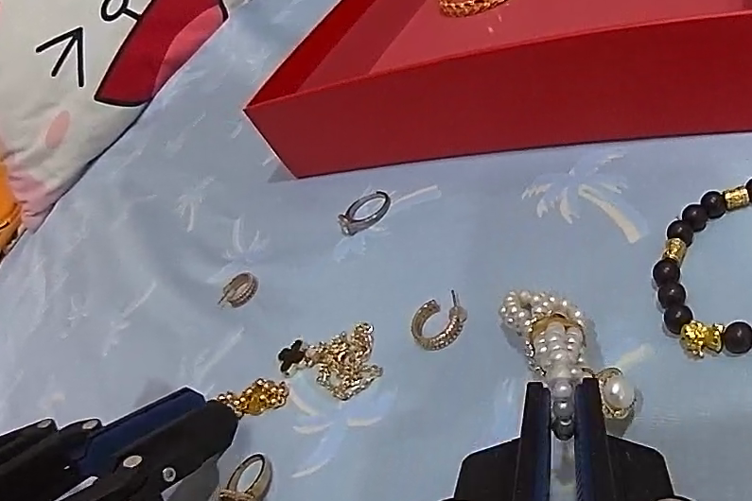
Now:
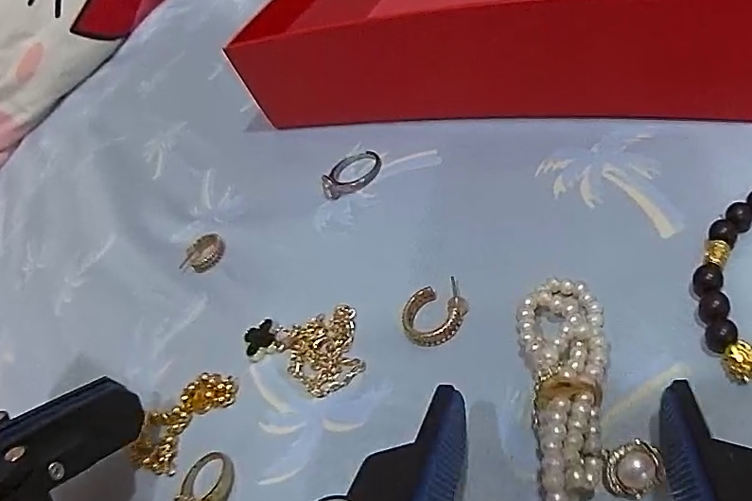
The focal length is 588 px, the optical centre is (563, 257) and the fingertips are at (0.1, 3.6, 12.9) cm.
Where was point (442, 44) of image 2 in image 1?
[433, 93]
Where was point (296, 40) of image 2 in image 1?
[309, 96]
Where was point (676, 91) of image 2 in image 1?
[638, 113]
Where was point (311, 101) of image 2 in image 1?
[326, 151]
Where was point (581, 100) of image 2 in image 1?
[557, 131]
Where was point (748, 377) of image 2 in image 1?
[703, 352]
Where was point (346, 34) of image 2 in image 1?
[354, 88]
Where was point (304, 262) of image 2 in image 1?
[326, 290]
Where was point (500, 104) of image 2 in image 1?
[489, 140]
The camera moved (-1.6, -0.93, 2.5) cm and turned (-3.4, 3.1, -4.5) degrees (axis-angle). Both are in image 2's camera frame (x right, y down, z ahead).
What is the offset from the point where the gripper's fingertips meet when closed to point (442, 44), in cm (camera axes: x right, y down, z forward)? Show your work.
Same point in image 1: (433, 93)
Lens distortion: large, but it mostly cancels out here
With the camera's turn undone = (433, 93) rotated by (3.4, -3.1, 4.5) degrees = (412, 41)
Parallax in x = 412 - 442 = -30 px
Pixels from centre = 412 - 563 = -151 px
Depth = (focal length · move right - pixels from centre · move ahead) / parallax = (588 · (-1.6) - (-151) · 2.5) / (-30) = (-940.8 - (-377.5)) / (-30) = -563.3 / (-30) = 18.8 cm
Right of the camera ≈ -4.1 cm
Down from the camera ≈ -7.3 cm
From the fingertips = (right, down, depth) - fingertips = (-4.1, -7.3, 18.8) - (0.1, 3.6, 12.9) = (-4.2, -10.9, 5.9) cm
If I closed now, would that point be between the fingertips? no
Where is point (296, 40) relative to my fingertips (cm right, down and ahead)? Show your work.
Same point in image 1: (309, 96)
Lens distortion: too large to triangulate
Depth ≈ 19.9 cm
Right of the camera ≈ -10.3 cm
Down from the camera ≈ -8.4 cm
From the fingertips = (right, down, depth) - fingertips = (-10.3, -8.4, 19.9) - (0.1, 3.6, 12.9) = (-10.4, -12.0, 7.0) cm
If I closed now, would that point be between the fingertips? no
